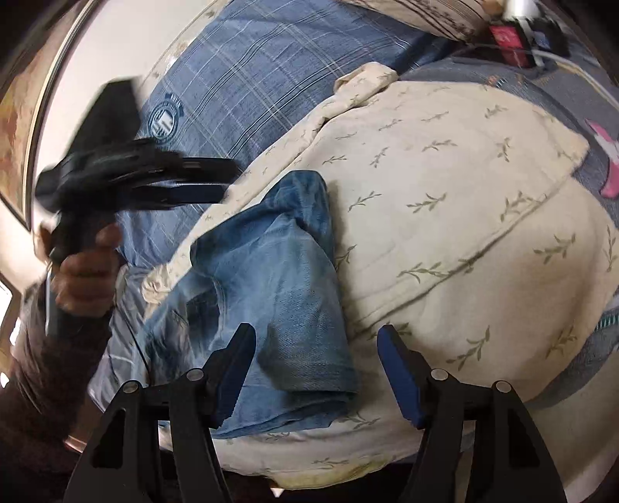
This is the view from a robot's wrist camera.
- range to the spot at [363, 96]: 27.4cm.
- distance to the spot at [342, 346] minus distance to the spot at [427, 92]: -7.1cm.
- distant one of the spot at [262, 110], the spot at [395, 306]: The spot at [262, 110].
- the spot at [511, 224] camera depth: 9.3cm.
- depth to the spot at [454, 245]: 11.3cm.
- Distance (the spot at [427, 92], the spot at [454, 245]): 19.0cm.
